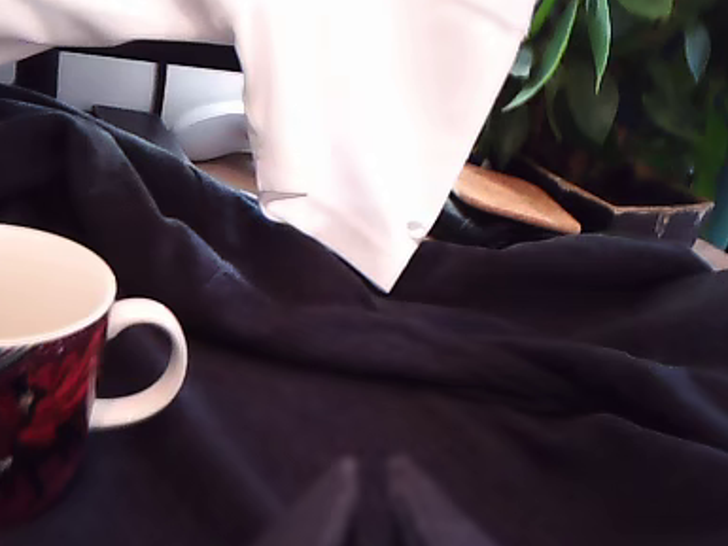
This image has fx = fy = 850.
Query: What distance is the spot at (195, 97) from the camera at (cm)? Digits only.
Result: 67.3
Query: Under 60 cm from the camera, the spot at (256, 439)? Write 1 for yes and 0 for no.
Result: 1
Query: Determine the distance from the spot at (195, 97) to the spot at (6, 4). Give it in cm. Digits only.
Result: 28.0
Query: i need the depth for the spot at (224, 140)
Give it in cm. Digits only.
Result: 68.5
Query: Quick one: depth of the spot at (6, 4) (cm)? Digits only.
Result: 39.5
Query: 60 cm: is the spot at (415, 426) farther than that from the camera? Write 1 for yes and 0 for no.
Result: 0
